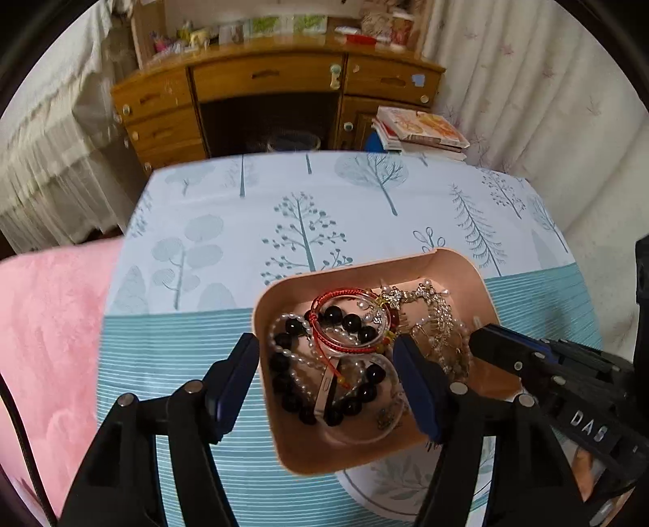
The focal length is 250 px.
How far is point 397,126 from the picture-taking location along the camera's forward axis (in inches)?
21.63

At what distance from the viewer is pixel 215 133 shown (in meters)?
0.820

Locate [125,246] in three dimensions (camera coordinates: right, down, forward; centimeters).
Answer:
(-23.0, -3.3, 22.1)

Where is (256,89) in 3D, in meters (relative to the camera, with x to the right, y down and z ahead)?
(-0.215, -0.602, 0.624)

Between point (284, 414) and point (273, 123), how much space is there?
3.916 ft

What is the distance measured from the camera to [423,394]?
7.6 cm

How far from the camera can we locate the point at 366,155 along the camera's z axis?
0.309 metres

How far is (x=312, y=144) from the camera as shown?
1008 mm

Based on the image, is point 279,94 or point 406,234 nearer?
point 406,234

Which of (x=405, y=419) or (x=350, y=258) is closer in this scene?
(x=405, y=419)

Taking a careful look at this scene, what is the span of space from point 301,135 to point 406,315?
3.618 feet

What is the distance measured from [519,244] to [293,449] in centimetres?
34.9

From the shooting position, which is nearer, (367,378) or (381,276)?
(367,378)

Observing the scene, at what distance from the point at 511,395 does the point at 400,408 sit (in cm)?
8.8

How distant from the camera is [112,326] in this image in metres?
0.178

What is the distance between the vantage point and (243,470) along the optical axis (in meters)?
0.138

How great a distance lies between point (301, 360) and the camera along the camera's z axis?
0.171 metres

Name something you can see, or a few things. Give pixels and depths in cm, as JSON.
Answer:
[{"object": "counter", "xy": [227, 227], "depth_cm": 23.8}, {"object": "tray", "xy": [467, 272], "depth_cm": 18.2}, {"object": "jewelry", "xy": [345, 349], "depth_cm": 16.1}]
